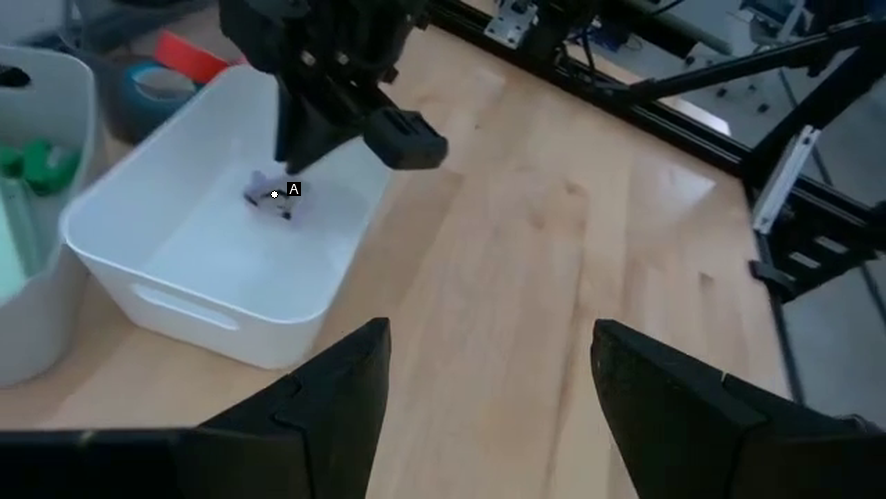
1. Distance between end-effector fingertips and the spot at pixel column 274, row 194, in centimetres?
29.3 centimeters.
